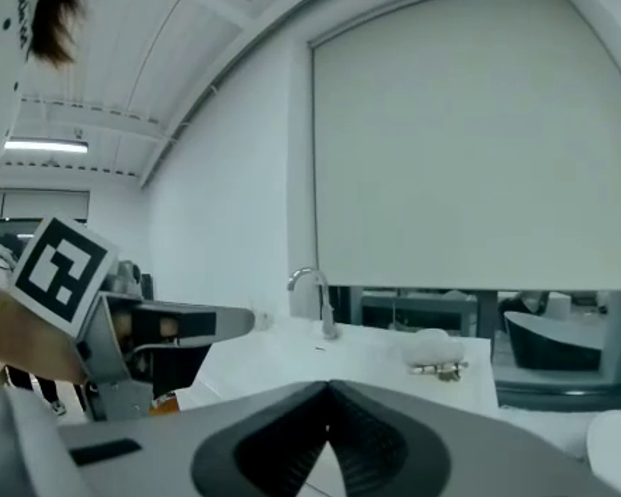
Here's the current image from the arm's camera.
1. Estimate the camera's range to the point at 454,280. Measure in cm.
Roughly 65.9cm.
2. I need to know: is the point at 503,351 nearer the camera than the tap at 329,327 is?
no
3. Give me the depth of the point at 381,303. Measure in cm.
Estimated at 140.8cm.
4. Which one's nearer, the point at 197,275 or the point at 505,389?
The point at 505,389 is nearer the lens.
5. The point at 315,75: more than 200cm from the lens or not?
no
